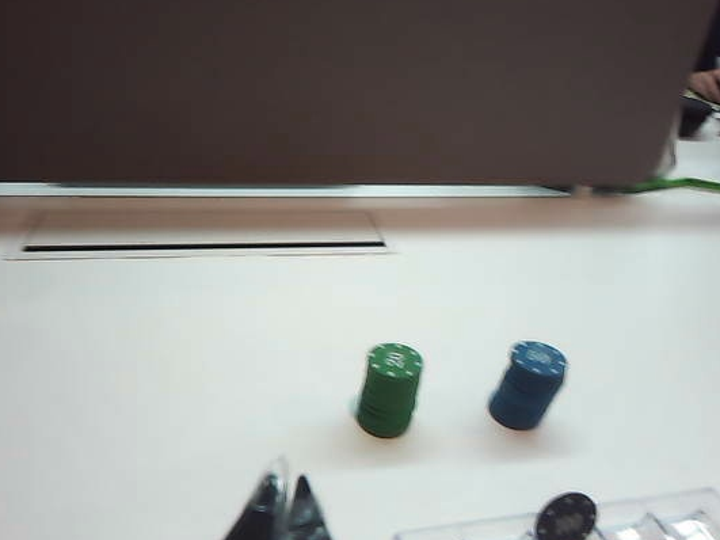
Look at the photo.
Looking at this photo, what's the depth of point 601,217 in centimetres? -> 80.6
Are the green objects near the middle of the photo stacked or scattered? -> The green objects are stacked in a single pile.
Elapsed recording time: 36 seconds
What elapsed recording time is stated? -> 36 seconds
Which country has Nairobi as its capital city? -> Nairobi is the capital city of Kenya.
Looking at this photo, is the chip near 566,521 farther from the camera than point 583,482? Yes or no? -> no
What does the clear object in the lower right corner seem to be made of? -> It seems to be made of transparent plastic.
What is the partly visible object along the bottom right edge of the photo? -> It appears to be a clear tray or rack holding a black disc.
